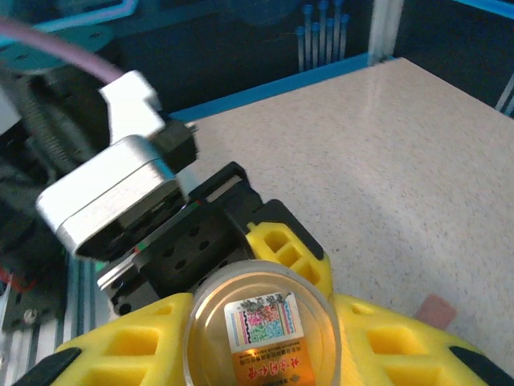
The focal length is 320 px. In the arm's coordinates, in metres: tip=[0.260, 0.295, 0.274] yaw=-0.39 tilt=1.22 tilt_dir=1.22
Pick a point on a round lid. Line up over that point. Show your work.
Round lid: pixel (263, 327)
Going straight down, the gripper lands at: (262, 313)
Offset right in the image ≈ 0.002 m
Offset up in the image ≈ -0.011 m
Image right, in the arm's axes = (cos(yaw), sin(yaw)) = (cos(-0.39), sin(-0.39)) = (0.925, -0.380)
Image up, in the arm's axes = (-sin(yaw), cos(yaw)) = (0.380, 0.925)
Move = offset right · image right + offset up · image up = 0.002 · (0.925, -0.380) + (-0.011) · (0.380, 0.925) = (-0.002, -0.011) m
New position = tip + move = (0.260, 0.295) + (-0.002, -0.011) = (0.258, 0.284) m
Distance to move = √((-0.002)² + (-0.011)²) = 0.011 m
Already lined up (within 0.02 m)? 0.011 < 0.02, so yes
